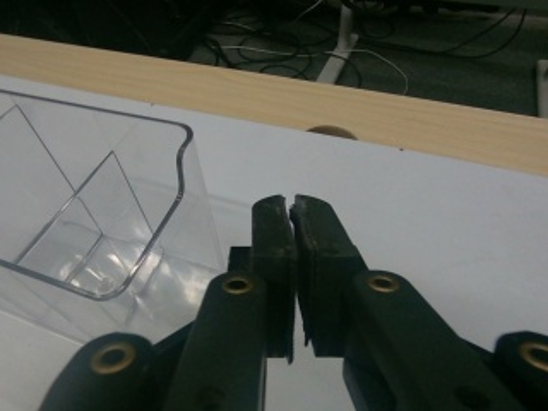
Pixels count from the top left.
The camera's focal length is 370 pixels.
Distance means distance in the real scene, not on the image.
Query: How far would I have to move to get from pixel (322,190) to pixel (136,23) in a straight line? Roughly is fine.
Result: 143 cm
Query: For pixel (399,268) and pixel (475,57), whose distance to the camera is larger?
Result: pixel (475,57)
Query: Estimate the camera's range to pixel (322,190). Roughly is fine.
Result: 24 cm
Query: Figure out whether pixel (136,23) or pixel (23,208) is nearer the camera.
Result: pixel (23,208)
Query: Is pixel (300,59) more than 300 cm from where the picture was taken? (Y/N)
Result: N
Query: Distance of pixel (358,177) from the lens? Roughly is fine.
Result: 25 cm
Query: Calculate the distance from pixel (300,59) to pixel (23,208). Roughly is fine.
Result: 148 cm
